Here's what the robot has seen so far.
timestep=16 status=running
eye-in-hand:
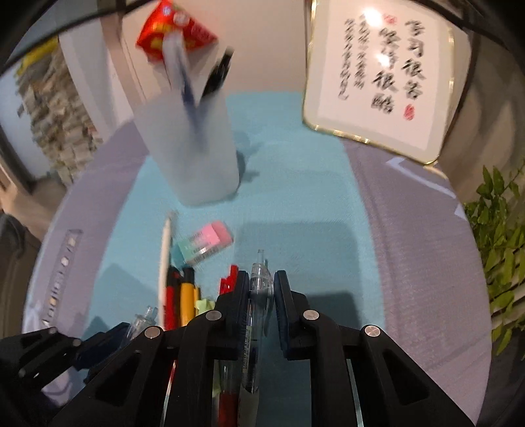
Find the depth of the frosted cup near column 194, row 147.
128 mm.
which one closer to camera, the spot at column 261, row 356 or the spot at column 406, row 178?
The spot at column 261, row 356.
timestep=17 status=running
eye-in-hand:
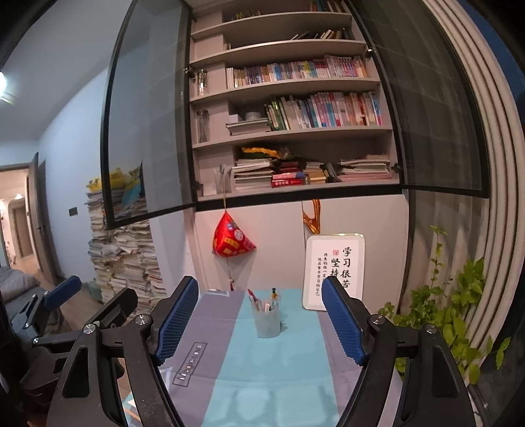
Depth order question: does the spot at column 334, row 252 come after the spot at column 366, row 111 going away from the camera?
No.
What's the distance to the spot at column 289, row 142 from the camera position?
1027 mm.
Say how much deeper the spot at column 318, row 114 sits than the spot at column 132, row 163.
345 mm.
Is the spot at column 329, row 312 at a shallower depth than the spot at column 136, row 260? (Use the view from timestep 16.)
Yes.
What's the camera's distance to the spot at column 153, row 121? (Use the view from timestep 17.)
655 mm.
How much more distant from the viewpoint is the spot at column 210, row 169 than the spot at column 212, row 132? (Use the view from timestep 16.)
23 mm.
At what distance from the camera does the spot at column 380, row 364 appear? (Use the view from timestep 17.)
53 mm.
